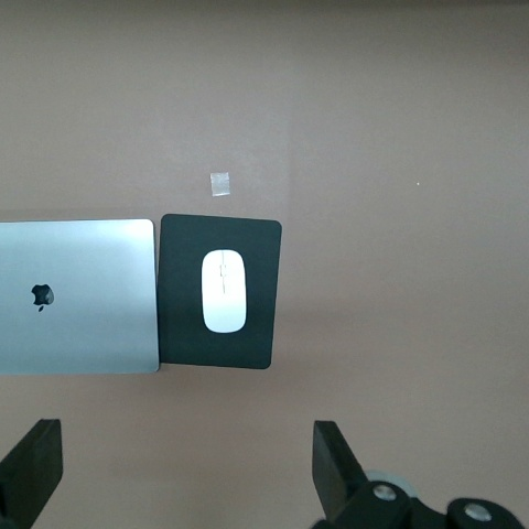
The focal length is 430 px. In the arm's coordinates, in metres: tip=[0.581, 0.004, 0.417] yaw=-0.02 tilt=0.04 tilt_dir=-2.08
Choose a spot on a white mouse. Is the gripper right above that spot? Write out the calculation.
White mouse: at (224, 290)
Spot straight below the gripper: (214, 275)
Offset right in the image ~ 0.013 m
Offset up in the image ~ -0.021 m
Image right, in the arm's axes = (cos(yaw), sin(yaw)) = (cos(-0.02), sin(-0.02)) = (1.000, -0.020)
Image up, in the arm's axes = (-sin(yaw), cos(yaw)) = (0.020, 1.000)
Move = offset right * image right + offset up * image up = 0.013 * (1.000, -0.020) + (-0.021) * (0.020, 1.000) = (0.013, -0.021) m
Goal = tip + move = (0.581, 0.004) + (0.013, -0.021) = (0.594, -0.017) m
Distance to move = sqrt(0.013**2 + (-0.021)**2) = 0.025 m
Lined up (within 0.02 m)? 0.025 >= 0.02, so no
